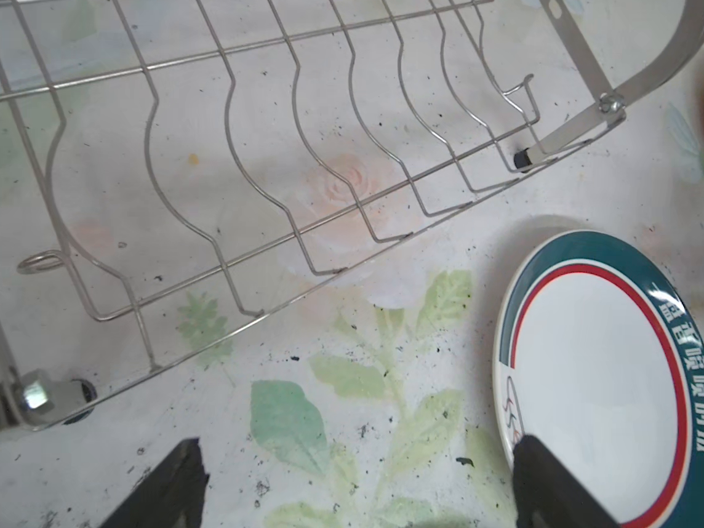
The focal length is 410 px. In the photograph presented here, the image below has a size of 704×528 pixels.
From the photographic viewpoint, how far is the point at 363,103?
0.265m

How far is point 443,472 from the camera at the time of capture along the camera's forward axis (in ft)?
0.786

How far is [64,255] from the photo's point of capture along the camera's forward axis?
0.625 ft

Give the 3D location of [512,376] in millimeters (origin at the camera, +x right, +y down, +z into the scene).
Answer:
(98, 63, 257)

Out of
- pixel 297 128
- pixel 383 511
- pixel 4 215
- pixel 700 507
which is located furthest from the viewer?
pixel 700 507

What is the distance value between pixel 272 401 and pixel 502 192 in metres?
0.206

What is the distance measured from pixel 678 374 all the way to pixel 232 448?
329 millimetres

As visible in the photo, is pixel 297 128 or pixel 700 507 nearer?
pixel 297 128

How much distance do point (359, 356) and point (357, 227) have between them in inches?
2.73

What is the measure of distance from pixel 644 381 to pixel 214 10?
383mm

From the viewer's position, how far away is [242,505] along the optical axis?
0.200 meters

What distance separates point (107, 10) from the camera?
0.217 metres

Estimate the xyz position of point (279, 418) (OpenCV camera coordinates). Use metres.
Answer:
(-0.036, 0.070, 0.213)

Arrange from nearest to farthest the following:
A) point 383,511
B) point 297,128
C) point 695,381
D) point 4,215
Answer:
1. point 4,215
2. point 383,511
3. point 297,128
4. point 695,381

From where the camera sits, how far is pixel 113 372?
0.625ft

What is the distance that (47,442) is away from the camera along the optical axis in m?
0.178

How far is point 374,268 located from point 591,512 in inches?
7.05

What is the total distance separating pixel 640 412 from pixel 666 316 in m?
0.073

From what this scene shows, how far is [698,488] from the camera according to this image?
0.964 ft

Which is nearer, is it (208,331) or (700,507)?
(208,331)

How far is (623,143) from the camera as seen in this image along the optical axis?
0.366m

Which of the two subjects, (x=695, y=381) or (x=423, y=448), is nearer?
(x=423, y=448)

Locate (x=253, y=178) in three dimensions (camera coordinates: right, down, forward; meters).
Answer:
(-0.055, -0.045, 0.229)
